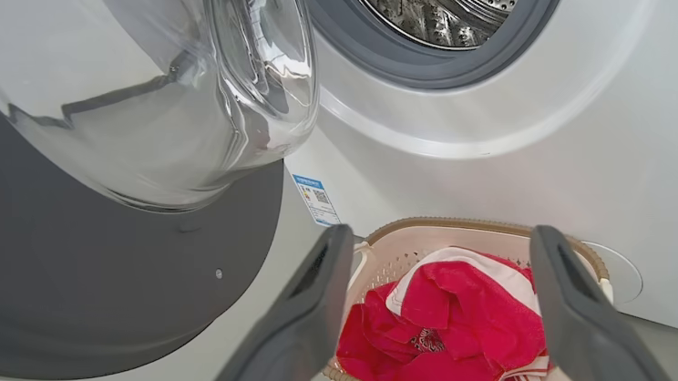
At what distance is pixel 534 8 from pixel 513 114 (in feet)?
0.36

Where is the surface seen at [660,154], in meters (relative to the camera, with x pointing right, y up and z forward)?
(0.274, 0.032, 0.341)

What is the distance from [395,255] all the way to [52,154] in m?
0.40

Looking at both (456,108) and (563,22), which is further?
(456,108)

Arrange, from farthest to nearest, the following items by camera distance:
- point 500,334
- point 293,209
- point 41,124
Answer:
point 293,209 → point 500,334 → point 41,124

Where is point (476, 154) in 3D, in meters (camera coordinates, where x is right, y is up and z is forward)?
(0.151, 0.042, 0.480)

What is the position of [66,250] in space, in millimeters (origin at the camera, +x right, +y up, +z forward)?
(-133, -30, 251)

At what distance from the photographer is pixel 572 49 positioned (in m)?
0.36

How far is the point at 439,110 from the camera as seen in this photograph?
0.49 m

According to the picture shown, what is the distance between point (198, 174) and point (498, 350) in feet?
1.04

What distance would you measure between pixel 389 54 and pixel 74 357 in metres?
0.40

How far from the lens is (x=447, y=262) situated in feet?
1.44

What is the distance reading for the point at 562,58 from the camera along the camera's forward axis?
36.7 centimetres

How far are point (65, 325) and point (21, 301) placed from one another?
0.080ft

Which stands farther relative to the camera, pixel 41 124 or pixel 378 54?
pixel 378 54

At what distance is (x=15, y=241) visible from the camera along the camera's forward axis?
0.23 meters

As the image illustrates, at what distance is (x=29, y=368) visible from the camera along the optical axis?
23.7 centimetres

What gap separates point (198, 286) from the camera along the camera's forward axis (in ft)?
1.07

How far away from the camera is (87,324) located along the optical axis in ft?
0.83

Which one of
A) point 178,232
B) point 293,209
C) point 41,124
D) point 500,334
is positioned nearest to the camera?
point 41,124

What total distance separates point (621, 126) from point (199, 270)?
35.2cm

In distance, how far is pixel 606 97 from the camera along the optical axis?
0.34 m

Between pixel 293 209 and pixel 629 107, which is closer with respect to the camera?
pixel 629 107
